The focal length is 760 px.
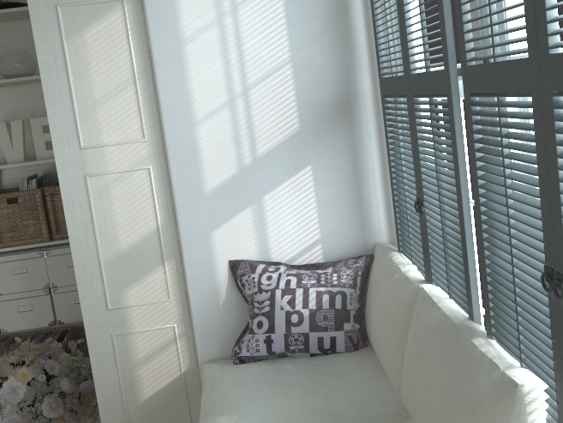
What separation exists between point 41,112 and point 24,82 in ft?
0.66

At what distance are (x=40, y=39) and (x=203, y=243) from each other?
929mm

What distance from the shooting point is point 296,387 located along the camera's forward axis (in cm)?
242

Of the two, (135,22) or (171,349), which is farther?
(171,349)

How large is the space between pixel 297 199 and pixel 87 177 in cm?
77

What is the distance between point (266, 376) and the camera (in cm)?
256

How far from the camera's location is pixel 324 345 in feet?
8.78

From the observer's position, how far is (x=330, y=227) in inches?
112

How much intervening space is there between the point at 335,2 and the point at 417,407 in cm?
151

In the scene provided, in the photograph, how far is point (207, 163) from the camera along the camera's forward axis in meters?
2.79

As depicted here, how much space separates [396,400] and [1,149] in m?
2.75

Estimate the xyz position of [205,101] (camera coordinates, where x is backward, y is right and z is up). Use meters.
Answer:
(-2.76, -0.28, 0.40)

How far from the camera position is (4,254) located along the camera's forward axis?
12.6ft

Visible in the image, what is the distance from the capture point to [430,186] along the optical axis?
7.03 ft

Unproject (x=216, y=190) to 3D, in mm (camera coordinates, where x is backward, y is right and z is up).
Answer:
(-2809, -239, 76)

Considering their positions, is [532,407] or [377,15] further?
[377,15]

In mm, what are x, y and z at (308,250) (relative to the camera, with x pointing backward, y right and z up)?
(-2865, 101, -148)

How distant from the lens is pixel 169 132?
9.08 ft

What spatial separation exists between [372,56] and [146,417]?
1616mm

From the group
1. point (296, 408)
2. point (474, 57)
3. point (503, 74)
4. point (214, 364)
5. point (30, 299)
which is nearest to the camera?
point (503, 74)

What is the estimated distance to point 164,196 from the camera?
2.84 meters

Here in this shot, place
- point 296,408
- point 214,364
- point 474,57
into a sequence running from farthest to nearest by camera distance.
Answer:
point 214,364, point 296,408, point 474,57

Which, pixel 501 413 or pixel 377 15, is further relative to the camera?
pixel 377 15
